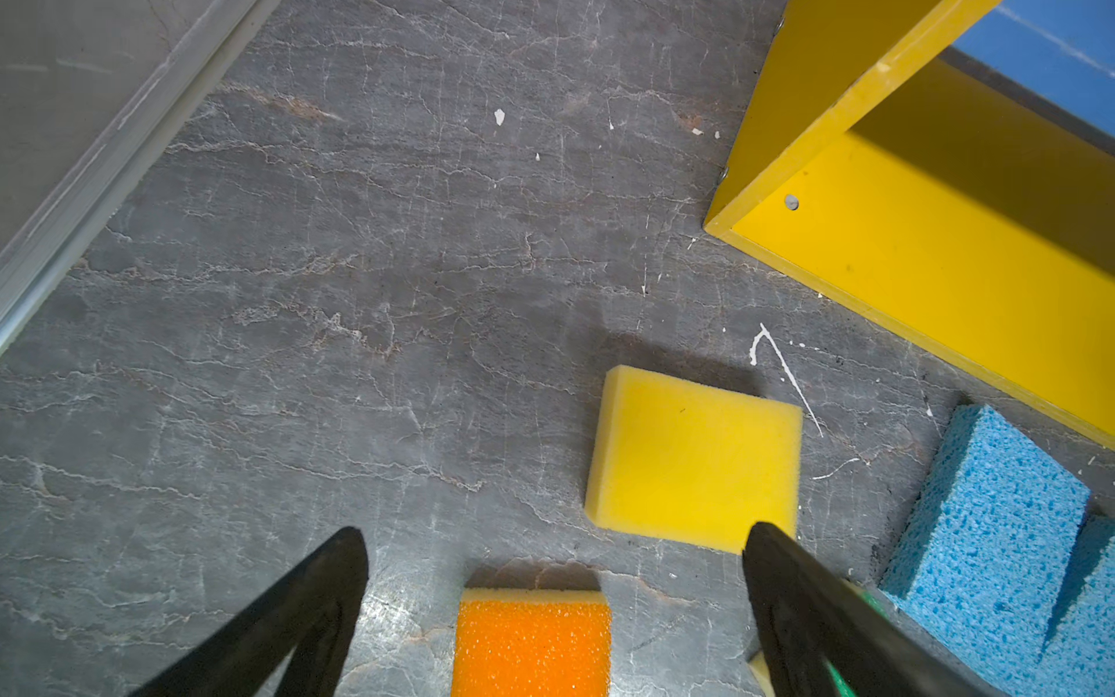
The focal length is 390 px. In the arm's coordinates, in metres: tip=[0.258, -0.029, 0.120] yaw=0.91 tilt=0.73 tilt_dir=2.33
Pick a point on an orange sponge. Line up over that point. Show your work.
Orange sponge: pixel (532, 637)
Going straight down, the gripper lands at: (523, 494)
Gap right in the image ≈ 0.003 m
Gap up in the image ≈ -0.053 m
Image right, in the arm's axes = (cos(yaw), sin(yaw)) = (cos(0.91), sin(0.91)) = (0.614, 0.790)
Image up, in the arm's axes = (-sin(yaw), cos(yaw)) = (-0.790, 0.614)
Move = gap right × image right + gap up × image up = 0.003 × (0.614, 0.790) + (-0.053) × (-0.790, 0.614) = (0.044, -0.030) m
New position = tip + move = (0.258, -0.029) + (0.044, -0.030) = (0.302, -0.059) m
Length of the move = √(0.044² + (-0.030)²) = 0.053 m
Lined up to begin with (within 0.02 m)? 0.053 ≥ 0.02, so no
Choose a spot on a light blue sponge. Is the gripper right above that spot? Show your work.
Light blue sponge: pixel (973, 574)
Going straight down, the gripper lands at: (523, 494)
Gap right in the image ≈ 0.241 m
Gap up in the image ≈ -0.041 m
Image right, in the arm's axes = (cos(yaw), sin(yaw)) = (cos(0.91), sin(0.91)) = (0.614, 0.790)
Image up, in the arm's axes = (-sin(yaw), cos(yaw)) = (-0.790, 0.614)
Move = gap right × image right + gap up × image up = 0.241 × (0.614, 0.790) + (-0.041) × (-0.790, 0.614) = (0.180, 0.165) m
New position = tip + move = (0.258, -0.029) + (0.180, 0.165) = (0.438, 0.136) m
Length of the move = √(0.180² + 0.165²) = 0.244 m
Lined up (within 0.02 m)? 0.244 ≥ 0.02, so no
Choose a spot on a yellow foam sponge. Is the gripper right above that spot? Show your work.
Yellow foam sponge: pixel (694, 458)
Going straight down, the gripper lands at: (523, 494)
Gap right in the image ≈ 0.080 m
Gap up in the image ≈ 0.018 m
Image right, in the arm's axes = (cos(yaw), sin(yaw)) = (cos(0.91), sin(0.91)) = (0.614, 0.790)
Image up, in the arm's axes = (-sin(yaw), cos(yaw)) = (-0.790, 0.614)
Move = gap right × image right + gap up × image up = 0.080 × (0.614, 0.790) + 0.018 × (-0.790, 0.614) = (0.035, 0.074) m
New position = tip + move = (0.258, -0.029) + (0.035, 0.074) = (0.293, 0.045) m
Length of the move = √(0.035² + 0.074²) = 0.082 m
Lined up (within 0.02 m)? 0.082 ≥ 0.02, so no
